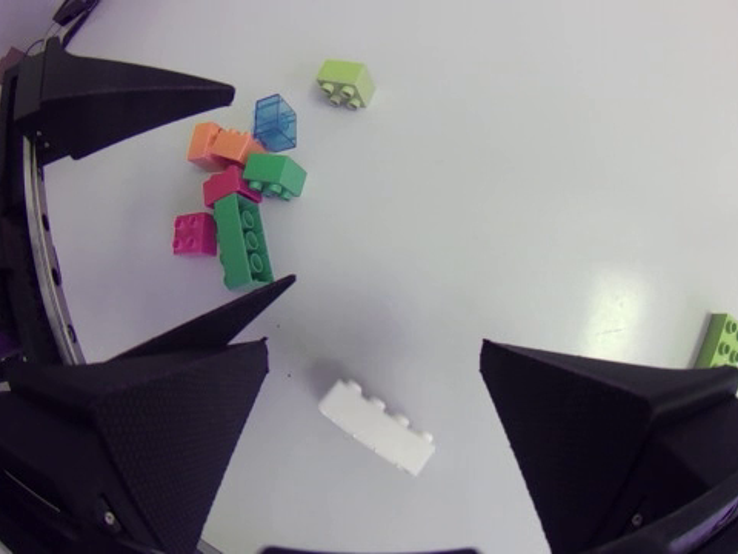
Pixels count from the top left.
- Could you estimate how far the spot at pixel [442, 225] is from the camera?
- 21.3 cm.
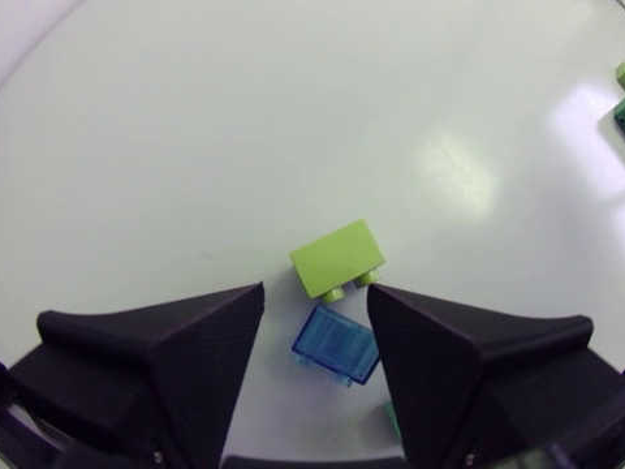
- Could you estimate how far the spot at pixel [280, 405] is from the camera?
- 12.7 cm.
